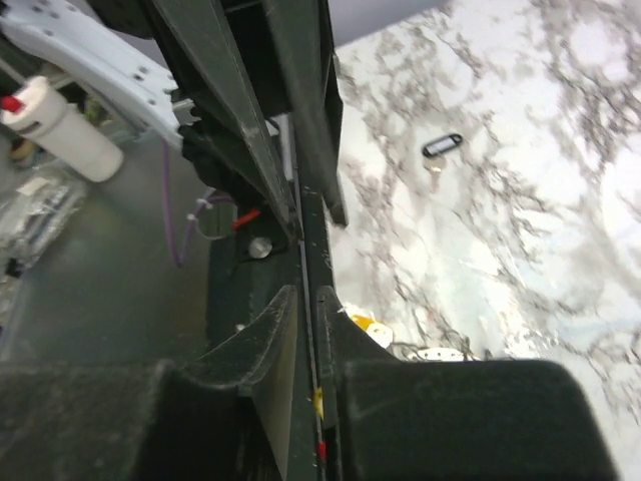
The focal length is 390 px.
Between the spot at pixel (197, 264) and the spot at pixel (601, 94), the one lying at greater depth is the spot at pixel (197, 264).
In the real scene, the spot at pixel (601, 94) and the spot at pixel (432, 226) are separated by 0.233 metres, point to point.
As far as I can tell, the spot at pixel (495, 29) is 0.524 metres from the camera.
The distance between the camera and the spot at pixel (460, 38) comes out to 0.541 metres.
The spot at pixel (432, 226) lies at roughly 0.420 metres from the camera.
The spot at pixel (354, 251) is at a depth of 0.442 metres.
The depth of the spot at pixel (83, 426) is 0.034 metres.
